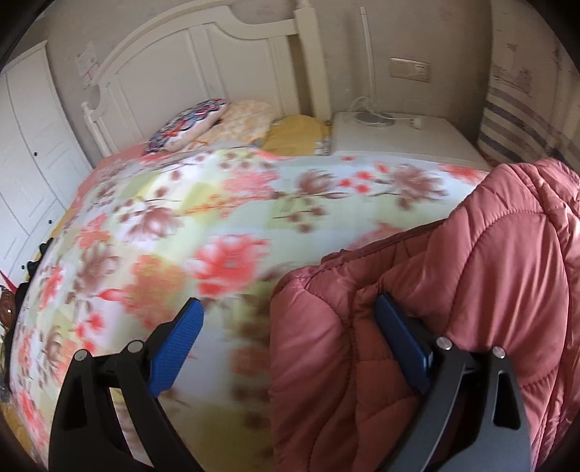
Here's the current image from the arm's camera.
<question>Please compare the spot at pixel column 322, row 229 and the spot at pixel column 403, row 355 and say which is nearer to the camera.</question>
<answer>The spot at pixel column 403, row 355</answer>
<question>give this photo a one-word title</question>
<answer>bedroom</answer>
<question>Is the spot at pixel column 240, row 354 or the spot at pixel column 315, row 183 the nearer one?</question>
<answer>The spot at pixel column 240, row 354</answer>
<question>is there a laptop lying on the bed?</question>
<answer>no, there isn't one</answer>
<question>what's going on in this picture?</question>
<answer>a gripper with blue-padded fingers is at a bunched-up dark red garment or cloth, with a bed in a floral cover and a white headboard behind it.</answer>
